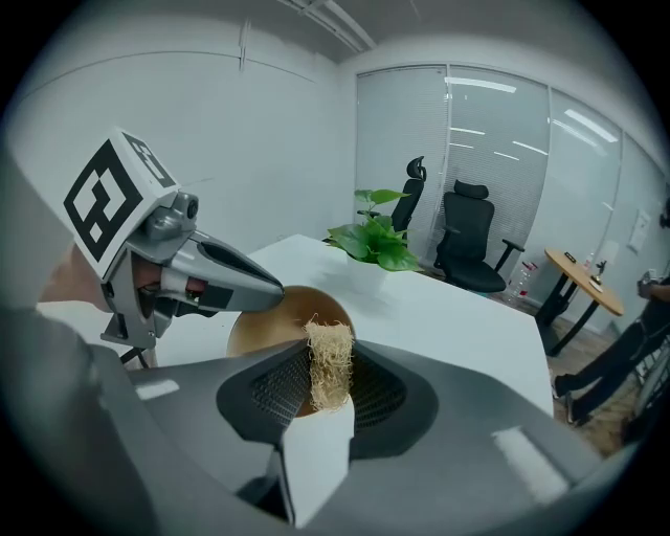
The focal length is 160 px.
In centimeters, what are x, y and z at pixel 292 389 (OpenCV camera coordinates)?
(-2.3, 7.2, 7.6)

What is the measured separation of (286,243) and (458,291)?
594 millimetres

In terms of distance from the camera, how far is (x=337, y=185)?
193.1 cm

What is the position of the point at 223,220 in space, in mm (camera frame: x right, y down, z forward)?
(-893, -360, 1112)

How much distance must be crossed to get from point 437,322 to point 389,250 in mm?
182

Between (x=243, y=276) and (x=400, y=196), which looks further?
(x=400, y=196)

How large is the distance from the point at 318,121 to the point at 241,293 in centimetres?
201.4

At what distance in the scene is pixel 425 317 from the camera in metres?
0.295

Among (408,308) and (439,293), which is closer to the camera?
(408,308)

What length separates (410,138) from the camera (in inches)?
52.96

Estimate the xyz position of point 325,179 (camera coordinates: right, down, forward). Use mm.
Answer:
(-99, -1013, 1748)

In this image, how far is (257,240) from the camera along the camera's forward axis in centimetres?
142.9

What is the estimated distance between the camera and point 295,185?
1509mm

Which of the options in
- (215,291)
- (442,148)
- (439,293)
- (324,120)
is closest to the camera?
(215,291)

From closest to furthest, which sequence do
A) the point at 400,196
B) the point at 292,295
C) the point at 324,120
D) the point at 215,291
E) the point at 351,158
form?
the point at 215,291
the point at 292,295
the point at 400,196
the point at 324,120
the point at 351,158

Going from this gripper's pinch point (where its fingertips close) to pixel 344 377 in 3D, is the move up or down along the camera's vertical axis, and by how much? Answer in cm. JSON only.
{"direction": "down", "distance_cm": 1.8}

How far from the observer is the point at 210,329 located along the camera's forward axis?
0.263 metres

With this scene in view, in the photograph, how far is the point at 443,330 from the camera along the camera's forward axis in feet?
0.865

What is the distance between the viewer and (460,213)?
1131 millimetres

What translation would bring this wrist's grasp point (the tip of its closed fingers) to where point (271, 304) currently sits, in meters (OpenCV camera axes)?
(-0.050, -0.016, 0.033)

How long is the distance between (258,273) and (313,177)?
1.778m

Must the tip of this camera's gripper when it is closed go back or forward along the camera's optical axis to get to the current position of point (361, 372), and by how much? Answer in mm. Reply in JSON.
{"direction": "back", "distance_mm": 26}

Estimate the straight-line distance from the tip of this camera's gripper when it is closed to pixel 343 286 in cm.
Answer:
28.3

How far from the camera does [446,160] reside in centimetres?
123.0

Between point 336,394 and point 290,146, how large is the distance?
5.777 ft

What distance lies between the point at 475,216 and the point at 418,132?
1055 millimetres
